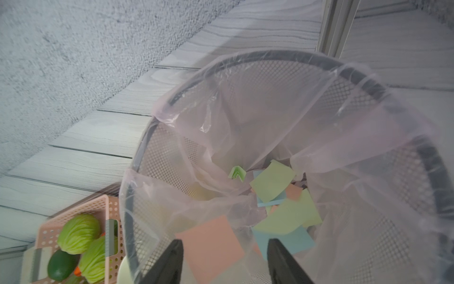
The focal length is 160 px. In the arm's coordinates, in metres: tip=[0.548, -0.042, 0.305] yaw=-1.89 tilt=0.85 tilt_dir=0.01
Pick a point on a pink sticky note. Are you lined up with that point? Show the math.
Pink sticky note: pixel (213, 250)
Going straight down, the gripper lands at: (266, 217)
Gap right in the image ≈ -0.050 m
Gap up in the image ≈ -0.029 m
Image right, in the arm's axes = (cos(yaw), sin(yaw)) = (cos(-1.89), sin(-1.89)) = (-0.314, -0.949)
Image up, in the arm's axes = (-sin(yaw), cos(yaw)) = (0.949, -0.314)
Move = gap right * image right + gap up * image up = -0.050 * (-0.314, -0.949) + (-0.029) * (0.949, -0.314) = (-0.012, 0.057) m
Target = tip + move = (0.548, -0.042) + (-0.012, 0.057) = (0.536, 0.015) m
Length of the move = sqrt((-0.012)^2 + 0.057^2) = 0.058 m
Lined up (within 0.02 m)? 0.058 >= 0.02, so no
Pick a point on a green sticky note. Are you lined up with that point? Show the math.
Green sticky note: pixel (272, 181)
Going straight down, the gripper lands at: (266, 217)
Gap right in the image ≈ 0.014 m
Gap up in the image ≈ 0.055 m
Image right, in the arm's axes = (cos(yaw), sin(yaw)) = (cos(-1.89), sin(-1.89)) = (-0.314, -0.949)
Image up, in the arm's axes = (-sin(yaw), cos(yaw)) = (0.949, -0.314)
Move = gap right * image right + gap up * image up = 0.014 * (-0.314, -0.949) + 0.055 * (0.949, -0.314) = (0.048, -0.031) m
Target = tip + move = (0.548, -0.042) + (0.048, -0.031) = (0.596, -0.073) m
Length of the move = sqrt(0.048^2 + (-0.031)^2) = 0.057 m
Lined up (within 0.02 m)? 0.057 >= 0.02, so no
